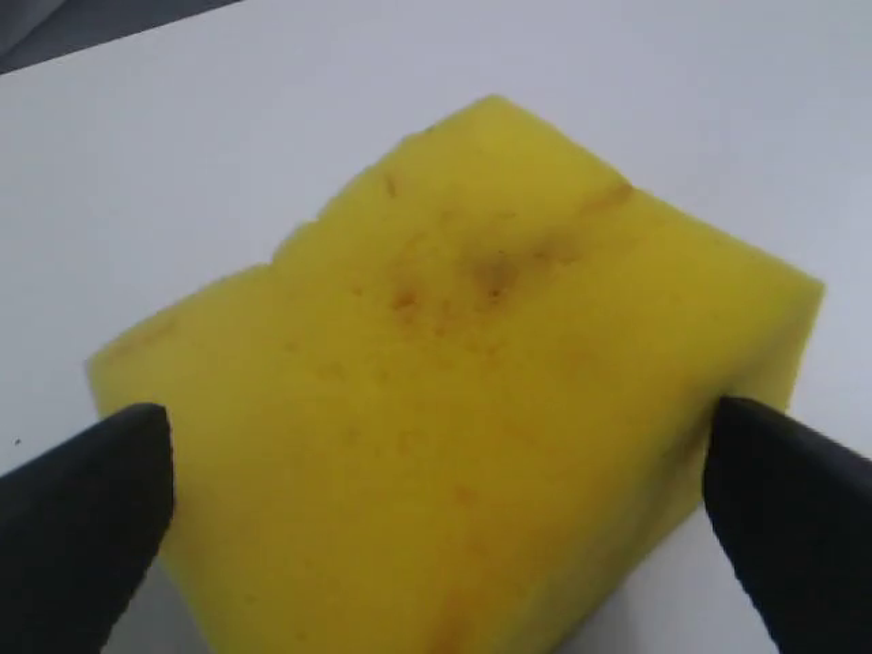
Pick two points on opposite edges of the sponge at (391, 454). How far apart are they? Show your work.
Physical size: about 12.0 cm
Edge pixels: (186, 596), (715, 230)
Apparent size = sqrt((715 - 186)^2 + (596 - 230)^2) = 643 px
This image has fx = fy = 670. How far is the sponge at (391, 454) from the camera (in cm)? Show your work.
Depth = focal length * physical size / apparent size = 670 * 12.0 / 643 = 12.5 cm
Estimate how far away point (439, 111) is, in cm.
27.2
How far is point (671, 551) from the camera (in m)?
0.163
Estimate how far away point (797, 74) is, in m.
0.242
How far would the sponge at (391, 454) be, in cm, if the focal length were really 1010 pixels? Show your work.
Depth = focal length * physical size / apparent size = 1010 * 12.0 / 643 = 18.8 cm
